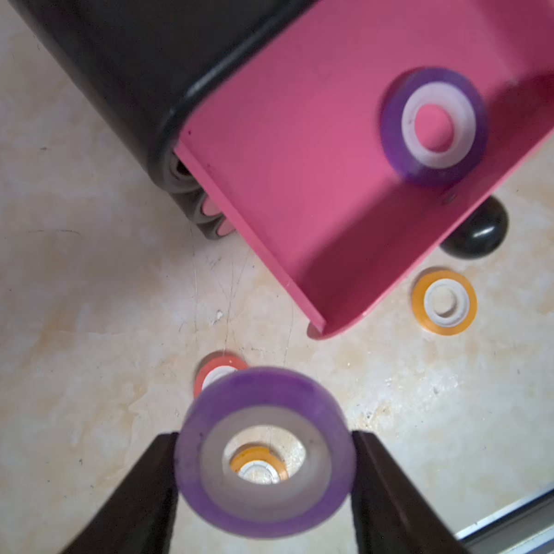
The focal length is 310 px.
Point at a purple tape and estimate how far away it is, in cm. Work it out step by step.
Pixel: (441, 87)
Edges: (381, 126), (488, 126)
Apparent span = 488 - 381 = 107 px
Actual span ~ 5.6 cm
Depth = focal length * actual span / apparent span = 310 * 5.6 / 107 = 16.2 cm
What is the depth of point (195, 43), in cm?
9.9
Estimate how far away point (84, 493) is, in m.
0.267
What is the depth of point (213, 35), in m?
0.099
